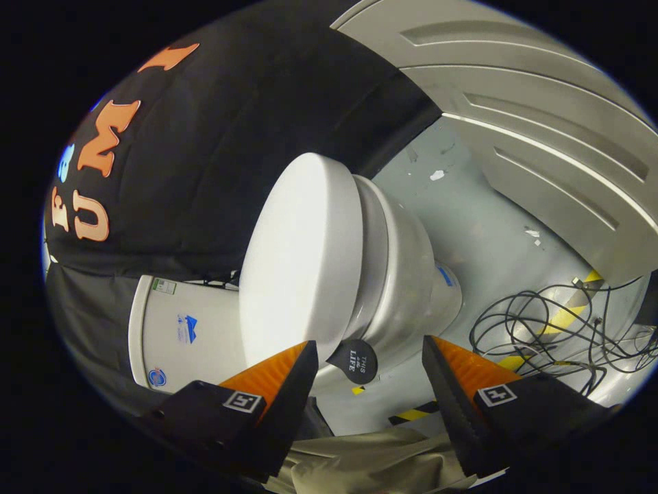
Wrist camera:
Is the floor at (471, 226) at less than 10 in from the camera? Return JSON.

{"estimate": false}

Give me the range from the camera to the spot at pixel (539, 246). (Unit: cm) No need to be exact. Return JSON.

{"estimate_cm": 32}

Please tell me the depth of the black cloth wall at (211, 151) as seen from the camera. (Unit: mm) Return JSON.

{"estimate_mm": 701}

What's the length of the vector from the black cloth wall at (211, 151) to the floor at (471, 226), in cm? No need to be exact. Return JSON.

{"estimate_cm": 92}

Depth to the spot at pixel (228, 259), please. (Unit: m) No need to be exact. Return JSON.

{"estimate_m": 1.15}

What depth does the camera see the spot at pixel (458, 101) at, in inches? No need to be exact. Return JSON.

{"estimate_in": 8}

